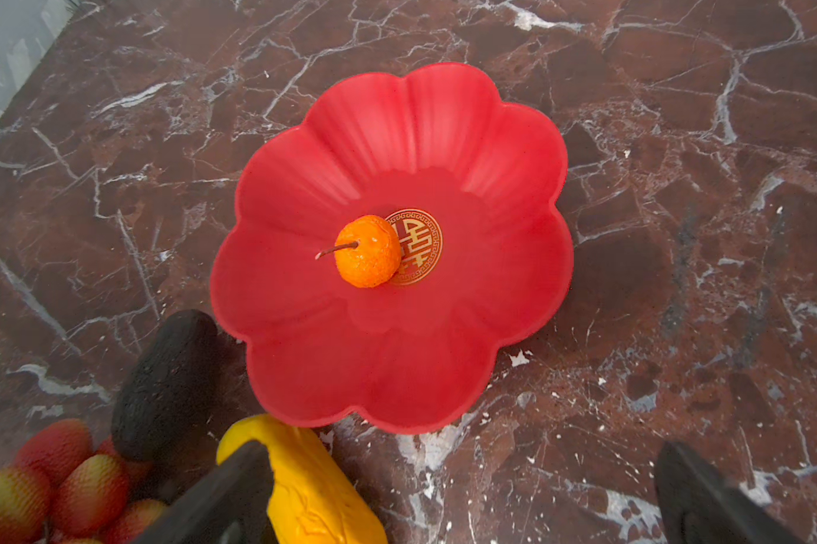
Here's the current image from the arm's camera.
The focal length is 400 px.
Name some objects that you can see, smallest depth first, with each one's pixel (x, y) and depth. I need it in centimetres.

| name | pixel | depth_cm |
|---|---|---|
| small orange fruit | [96, 493] | 23.6 |
| small orange fruit | [55, 451] | 24.7 |
| dark green avocado | [171, 388] | 26.5 |
| small orange fruit | [137, 471] | 26.6 |
| small orange fruit | [367, 252] | 27.8 |
| red flower-shaped bowl | [470, 181] | 31.9 |

